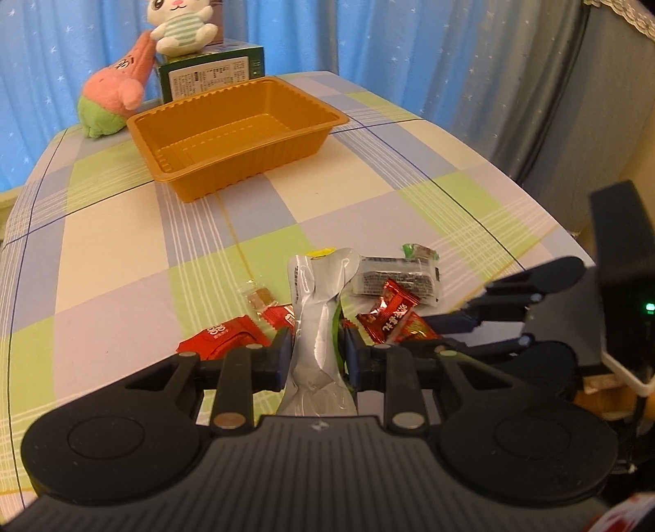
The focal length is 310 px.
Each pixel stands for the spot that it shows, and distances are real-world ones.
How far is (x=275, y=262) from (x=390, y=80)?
871 millimetres

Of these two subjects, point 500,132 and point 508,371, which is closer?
point 508,371

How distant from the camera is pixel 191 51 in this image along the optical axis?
435 mm

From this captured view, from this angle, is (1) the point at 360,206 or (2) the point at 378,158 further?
(2) the point at 378,158

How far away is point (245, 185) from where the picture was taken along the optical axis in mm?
380

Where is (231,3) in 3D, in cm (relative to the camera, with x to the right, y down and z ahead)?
(-22.5, -65.1, 54.9)

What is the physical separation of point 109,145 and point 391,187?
0.51m

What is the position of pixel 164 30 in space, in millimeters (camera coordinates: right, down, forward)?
(-284, -418, 384)

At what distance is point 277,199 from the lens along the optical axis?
1.195 ft

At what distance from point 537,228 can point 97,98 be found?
801 millimetres

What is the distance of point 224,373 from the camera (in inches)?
3.19

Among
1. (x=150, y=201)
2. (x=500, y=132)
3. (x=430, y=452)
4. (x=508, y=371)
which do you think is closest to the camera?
(x=430, y=452)

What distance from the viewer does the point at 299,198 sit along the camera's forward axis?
1.211 feet

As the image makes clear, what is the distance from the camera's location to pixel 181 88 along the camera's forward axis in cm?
45.1

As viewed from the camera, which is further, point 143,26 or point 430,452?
point 143,26

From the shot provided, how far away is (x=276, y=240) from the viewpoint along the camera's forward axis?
0.32 m

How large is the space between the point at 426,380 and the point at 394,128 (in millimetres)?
532

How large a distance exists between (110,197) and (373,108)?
526 millimetres

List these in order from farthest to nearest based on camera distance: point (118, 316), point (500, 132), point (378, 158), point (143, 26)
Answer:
point (500, 132), point (143, 26), point (378, 158), point (118, 316)

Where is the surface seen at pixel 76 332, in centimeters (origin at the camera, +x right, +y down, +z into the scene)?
(-23.7, 7.2, 22.1)

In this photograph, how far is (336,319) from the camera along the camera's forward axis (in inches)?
5.79

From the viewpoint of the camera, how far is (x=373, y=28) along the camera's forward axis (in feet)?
2.49

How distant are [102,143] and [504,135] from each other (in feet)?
4.50
